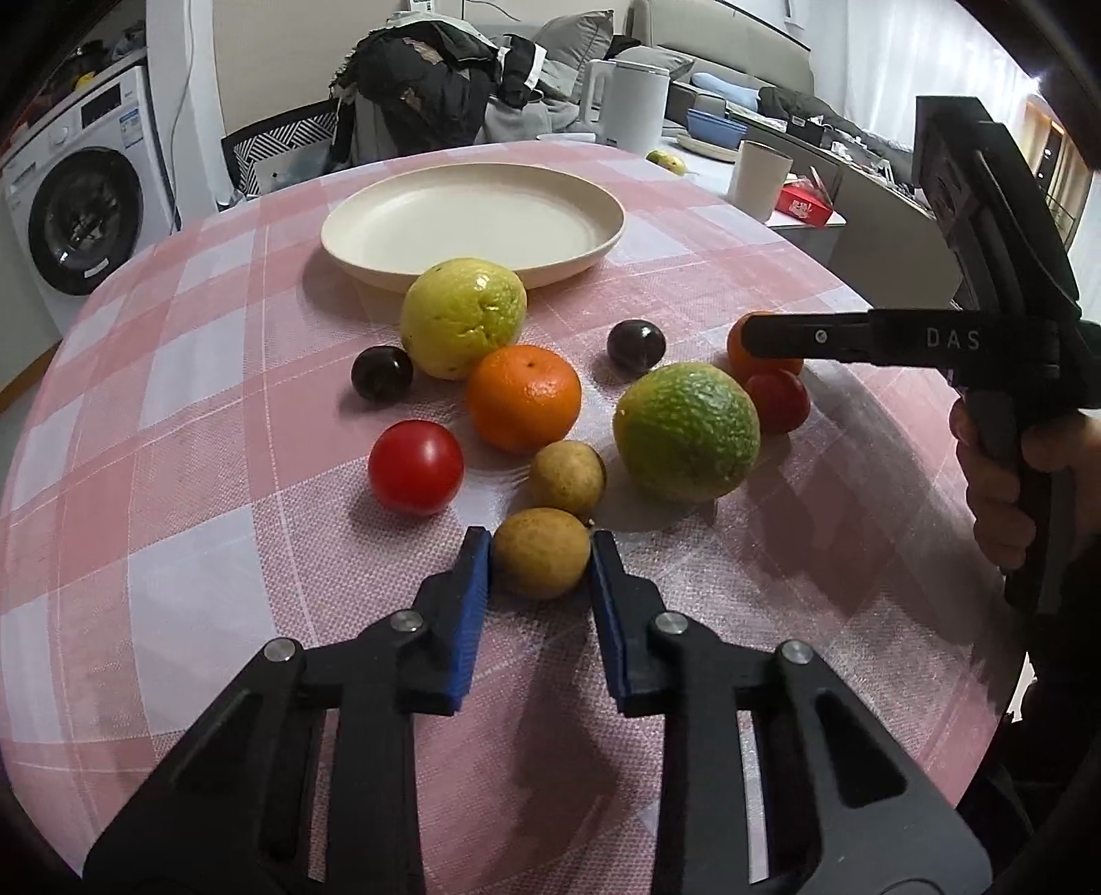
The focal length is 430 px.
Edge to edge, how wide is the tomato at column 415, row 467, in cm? about 3.5 cm
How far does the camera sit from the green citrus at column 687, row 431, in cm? about 13.7 cm
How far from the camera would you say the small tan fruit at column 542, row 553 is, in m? about 0.118 m
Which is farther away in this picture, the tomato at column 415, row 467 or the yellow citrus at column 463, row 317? the yellow citrus
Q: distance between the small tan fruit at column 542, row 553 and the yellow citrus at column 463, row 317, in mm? about 101 mm
